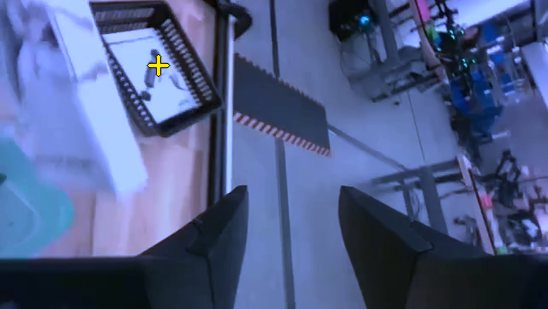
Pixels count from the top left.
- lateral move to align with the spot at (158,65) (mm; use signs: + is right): -156
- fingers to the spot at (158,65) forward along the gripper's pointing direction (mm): 271
